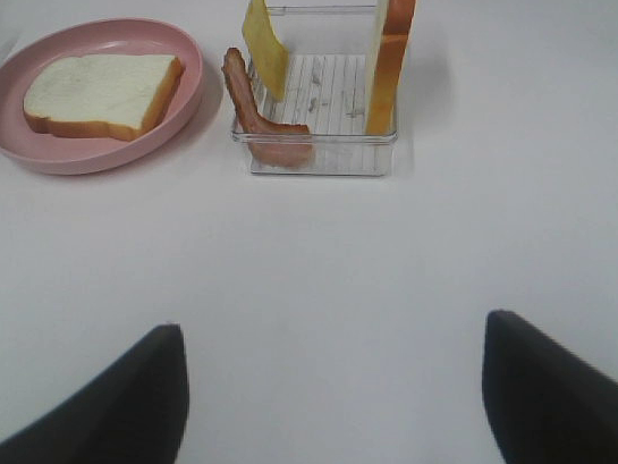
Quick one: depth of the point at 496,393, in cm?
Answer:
11.3 centimetres
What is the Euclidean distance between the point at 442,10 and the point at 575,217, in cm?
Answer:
30.0 centimetres
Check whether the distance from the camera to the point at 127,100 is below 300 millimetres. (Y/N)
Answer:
N
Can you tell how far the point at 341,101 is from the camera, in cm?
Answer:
53.1 centimetres
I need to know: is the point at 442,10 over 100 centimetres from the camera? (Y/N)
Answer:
N
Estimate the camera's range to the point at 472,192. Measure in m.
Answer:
0.452 metres
